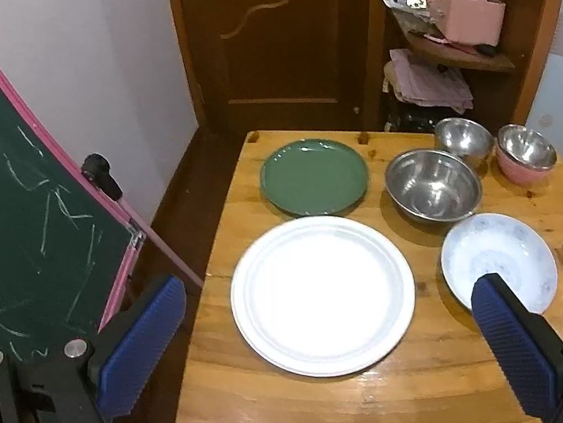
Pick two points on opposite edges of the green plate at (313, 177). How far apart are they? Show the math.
Real size ≈ 17.5 cm
Edge pixels: (260, 177), (368, 177)
Size in the image = 368 - 260 = 108 px
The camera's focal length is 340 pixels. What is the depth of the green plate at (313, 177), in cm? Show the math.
Distance = focal length · real size / size in the image = 340 · 17.5 / 108 = 55.1 cm
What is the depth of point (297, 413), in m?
0.312
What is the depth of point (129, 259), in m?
0.600
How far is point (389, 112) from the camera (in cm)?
148.3
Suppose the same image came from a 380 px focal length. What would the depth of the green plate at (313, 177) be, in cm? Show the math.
Distance = focal length · real size / size in the image = 380 · 17.5 / 108 = 61.6 cm
